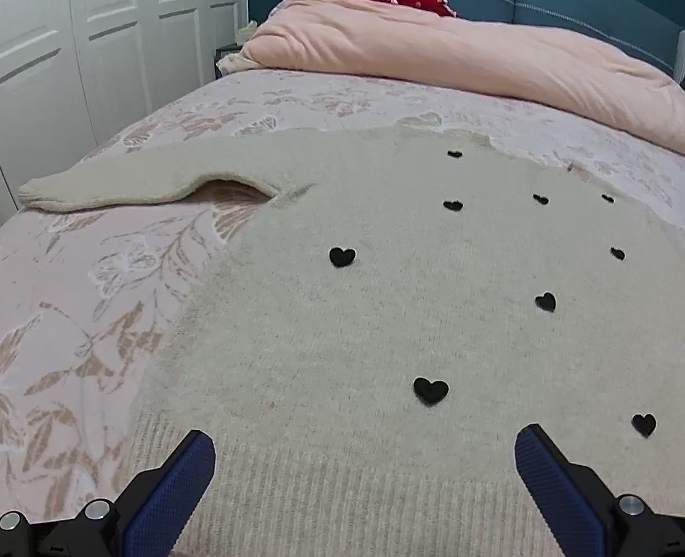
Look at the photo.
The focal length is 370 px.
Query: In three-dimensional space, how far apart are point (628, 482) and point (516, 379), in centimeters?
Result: 10.9 cm
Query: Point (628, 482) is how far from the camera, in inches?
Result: 6.1 in
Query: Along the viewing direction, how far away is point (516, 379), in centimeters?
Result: 21.7 cm
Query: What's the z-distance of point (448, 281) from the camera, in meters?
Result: 0.286 m
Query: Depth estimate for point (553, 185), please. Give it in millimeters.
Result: 449 mm
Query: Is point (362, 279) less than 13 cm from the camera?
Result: no
